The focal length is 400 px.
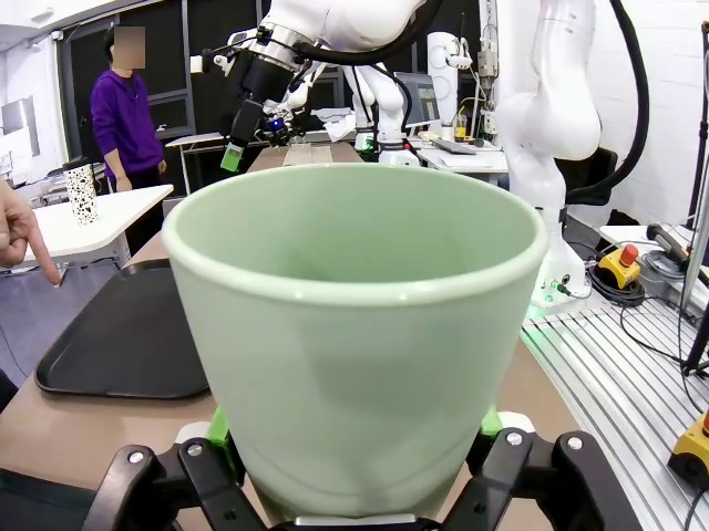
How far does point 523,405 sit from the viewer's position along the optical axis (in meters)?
0.333

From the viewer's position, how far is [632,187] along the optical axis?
2.575 meters

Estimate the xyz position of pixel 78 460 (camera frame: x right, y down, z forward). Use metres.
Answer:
(-0.247, 0.169, 0.271)

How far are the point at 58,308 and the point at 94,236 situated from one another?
225.6 cm

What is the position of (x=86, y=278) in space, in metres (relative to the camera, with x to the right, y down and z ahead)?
(-2.262, 0.046, 2.889)

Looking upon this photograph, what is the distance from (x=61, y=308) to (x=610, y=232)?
10.745ft

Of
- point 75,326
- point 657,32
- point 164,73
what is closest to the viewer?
point 75,326

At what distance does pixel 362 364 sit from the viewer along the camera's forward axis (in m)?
0.062

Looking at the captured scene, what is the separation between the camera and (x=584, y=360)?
0.589 metres

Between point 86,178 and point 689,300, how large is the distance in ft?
4.980

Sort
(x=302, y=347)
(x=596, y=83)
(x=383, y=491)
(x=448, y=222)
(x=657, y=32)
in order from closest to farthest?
(x=302, y=347), (x=383, y=491), (x=448, y=222), (x=657, y=32), (x=596, y=83)

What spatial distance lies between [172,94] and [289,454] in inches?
201.86

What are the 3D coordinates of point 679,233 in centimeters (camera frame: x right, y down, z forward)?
(105.6, -12.6, 99.0)

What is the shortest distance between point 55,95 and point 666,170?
245.27 inches

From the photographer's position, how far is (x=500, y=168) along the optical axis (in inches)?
69.04

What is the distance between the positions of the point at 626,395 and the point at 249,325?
64.4 centimetres

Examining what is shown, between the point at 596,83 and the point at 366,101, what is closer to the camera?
the point at 366,101

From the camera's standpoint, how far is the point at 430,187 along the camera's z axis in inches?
4.71

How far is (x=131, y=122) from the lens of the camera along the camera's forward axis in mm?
1954

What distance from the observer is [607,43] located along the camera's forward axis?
2.413 metres

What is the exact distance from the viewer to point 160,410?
13.41 inches

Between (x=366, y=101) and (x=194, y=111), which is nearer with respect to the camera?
(x=366, y=101)

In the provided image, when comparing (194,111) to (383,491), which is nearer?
(383,491)
